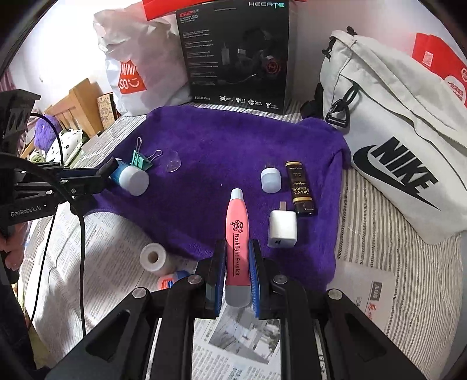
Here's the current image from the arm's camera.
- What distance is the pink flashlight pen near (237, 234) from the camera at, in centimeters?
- That's 12 cm.
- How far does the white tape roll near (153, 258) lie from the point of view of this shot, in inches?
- Maybe 6 in.
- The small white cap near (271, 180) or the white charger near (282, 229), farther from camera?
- I think the small white cap.
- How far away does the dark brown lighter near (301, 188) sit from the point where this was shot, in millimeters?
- Maybe 200 mm.
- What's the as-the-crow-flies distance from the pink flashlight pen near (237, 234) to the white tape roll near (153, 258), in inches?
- It's about 4 in.
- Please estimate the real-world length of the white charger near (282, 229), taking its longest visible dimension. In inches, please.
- Estimated 2 in.
